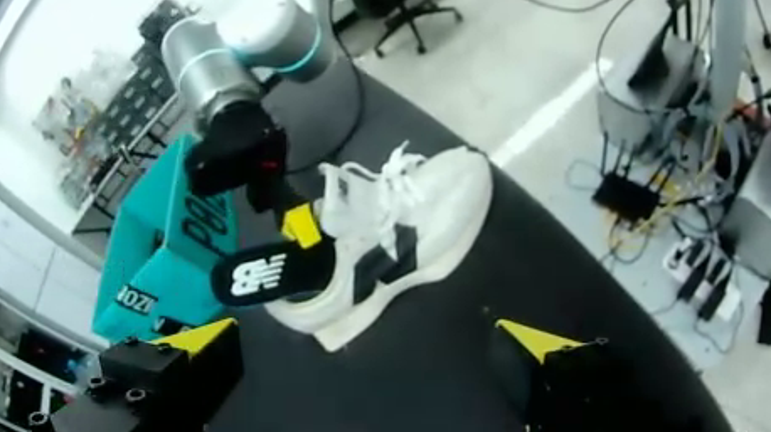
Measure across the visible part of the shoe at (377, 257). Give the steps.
Physical span ≈ 23.4 cm
Opposite edges: (344, 345), (417, 155)
Span in pixels = √((417 − 344)² + (345 − 155)²) = 204 px
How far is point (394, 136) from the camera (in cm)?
55.9
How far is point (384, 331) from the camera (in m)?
0.37
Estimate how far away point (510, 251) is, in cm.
34.6
